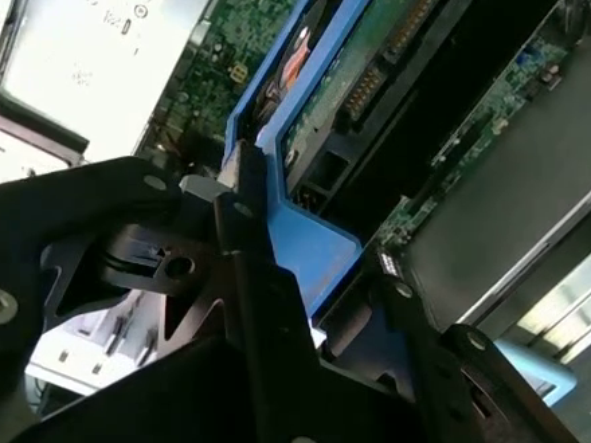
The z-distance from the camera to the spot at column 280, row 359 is 0.08m.
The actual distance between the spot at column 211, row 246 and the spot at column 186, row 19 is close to 0.19m.
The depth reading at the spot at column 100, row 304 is 0.10m.
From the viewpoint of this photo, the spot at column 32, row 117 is 0.28m away.
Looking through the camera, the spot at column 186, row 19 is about 0.26m away.
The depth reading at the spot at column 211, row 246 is 0.11m.
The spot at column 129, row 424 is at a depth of 0.07m.
